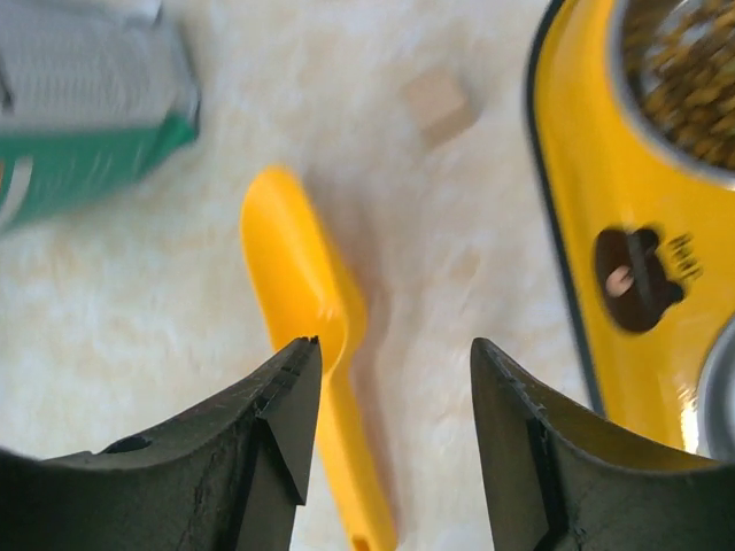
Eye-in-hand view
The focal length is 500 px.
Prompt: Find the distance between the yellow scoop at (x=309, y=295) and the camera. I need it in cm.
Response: 28.2 centimeters

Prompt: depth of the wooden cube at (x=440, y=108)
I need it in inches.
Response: 10.7 inches

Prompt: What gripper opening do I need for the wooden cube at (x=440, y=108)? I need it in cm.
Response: 3.0 centimeters

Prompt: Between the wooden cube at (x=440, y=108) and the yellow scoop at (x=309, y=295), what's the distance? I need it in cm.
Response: 12.7 centimeters

